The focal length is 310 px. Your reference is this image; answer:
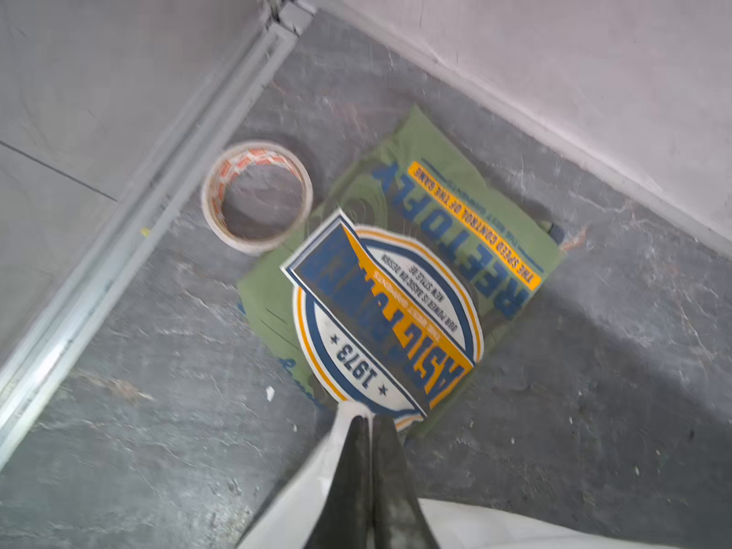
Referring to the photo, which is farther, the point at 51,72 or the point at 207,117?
the point at 207,117

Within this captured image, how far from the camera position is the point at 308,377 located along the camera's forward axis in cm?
23.1

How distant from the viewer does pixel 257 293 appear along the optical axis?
228 mm

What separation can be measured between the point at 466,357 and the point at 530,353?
0.084 meters

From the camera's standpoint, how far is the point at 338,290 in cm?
23.7

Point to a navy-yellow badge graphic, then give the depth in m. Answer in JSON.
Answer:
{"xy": [385, 309], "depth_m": 0.243}

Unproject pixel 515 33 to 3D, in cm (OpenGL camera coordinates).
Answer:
(13.9, 20.9, -27.3)

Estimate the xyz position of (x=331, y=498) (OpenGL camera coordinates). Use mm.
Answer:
(-7, -44, -66)

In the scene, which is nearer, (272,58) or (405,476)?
(405,476)

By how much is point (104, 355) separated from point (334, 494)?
28.2 cm

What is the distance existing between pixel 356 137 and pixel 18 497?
1.252 feet

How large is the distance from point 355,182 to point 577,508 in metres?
0.325

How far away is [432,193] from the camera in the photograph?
25.4cm

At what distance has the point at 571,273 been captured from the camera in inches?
11.62

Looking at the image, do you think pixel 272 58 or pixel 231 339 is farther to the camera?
pixel 272 58

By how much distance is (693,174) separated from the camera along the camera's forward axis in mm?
295

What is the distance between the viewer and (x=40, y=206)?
0.835 ft

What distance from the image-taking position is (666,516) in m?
0.276
